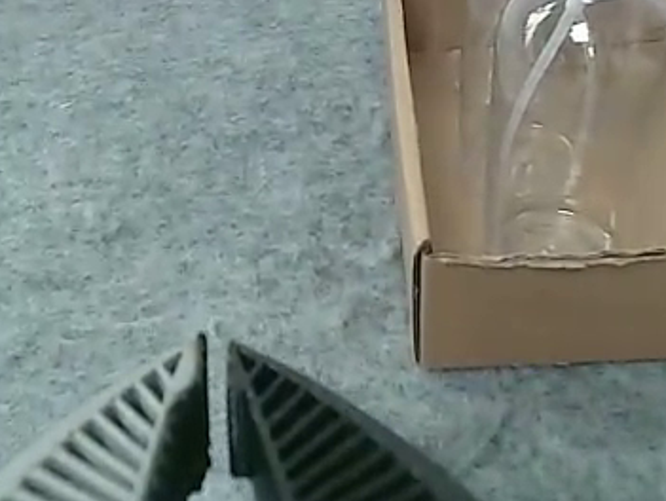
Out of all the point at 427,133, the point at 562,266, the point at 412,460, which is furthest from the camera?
the point at 427,133

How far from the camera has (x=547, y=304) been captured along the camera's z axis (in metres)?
0.229

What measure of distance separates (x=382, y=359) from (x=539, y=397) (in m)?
0.046

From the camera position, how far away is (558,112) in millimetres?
223

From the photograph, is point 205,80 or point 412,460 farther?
point 205,80

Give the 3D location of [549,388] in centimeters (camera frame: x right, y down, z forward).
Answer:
(6.0, 3.8, 24.5)

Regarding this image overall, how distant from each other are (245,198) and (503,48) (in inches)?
4.80

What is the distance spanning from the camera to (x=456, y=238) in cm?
29.2

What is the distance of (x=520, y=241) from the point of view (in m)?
0.266

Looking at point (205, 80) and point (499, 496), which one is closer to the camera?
point (499, 496)

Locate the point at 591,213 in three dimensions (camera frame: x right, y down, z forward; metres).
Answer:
(0.077, -0.011, 0.258)

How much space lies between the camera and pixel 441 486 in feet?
0.321

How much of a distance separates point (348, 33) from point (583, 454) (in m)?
0.216

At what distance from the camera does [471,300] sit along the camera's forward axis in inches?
9.01

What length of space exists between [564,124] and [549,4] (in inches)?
1.36

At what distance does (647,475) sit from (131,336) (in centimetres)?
15.6

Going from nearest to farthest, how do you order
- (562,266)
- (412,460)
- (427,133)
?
1. (412,460)
2. (562,266)
3. (427,133)

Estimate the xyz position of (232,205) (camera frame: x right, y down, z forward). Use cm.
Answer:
(-3.7, -1.6, 31.1)

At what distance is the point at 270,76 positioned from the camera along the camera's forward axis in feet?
1.181

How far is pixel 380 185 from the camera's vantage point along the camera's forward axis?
1.021 ft

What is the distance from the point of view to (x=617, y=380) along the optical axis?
0.801 feet

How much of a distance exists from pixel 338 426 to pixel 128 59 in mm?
306
